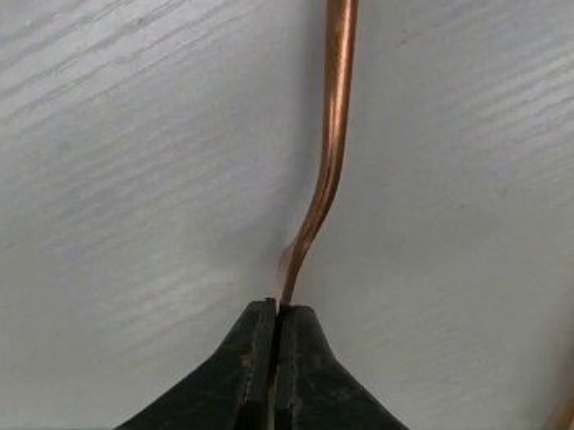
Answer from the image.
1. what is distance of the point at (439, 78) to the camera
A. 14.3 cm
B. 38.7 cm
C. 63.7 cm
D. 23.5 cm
A. 14.3 cm
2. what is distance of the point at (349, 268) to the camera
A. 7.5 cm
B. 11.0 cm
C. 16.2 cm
C. 16.2 cm
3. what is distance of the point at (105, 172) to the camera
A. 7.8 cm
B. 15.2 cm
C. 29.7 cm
B. 15.2 cm
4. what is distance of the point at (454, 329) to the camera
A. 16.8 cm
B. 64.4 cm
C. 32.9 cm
A. 16.8 cm
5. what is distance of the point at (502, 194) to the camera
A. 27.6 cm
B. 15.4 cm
B. 15.4 cm
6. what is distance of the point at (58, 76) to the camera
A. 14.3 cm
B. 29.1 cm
A. 14.3 cm
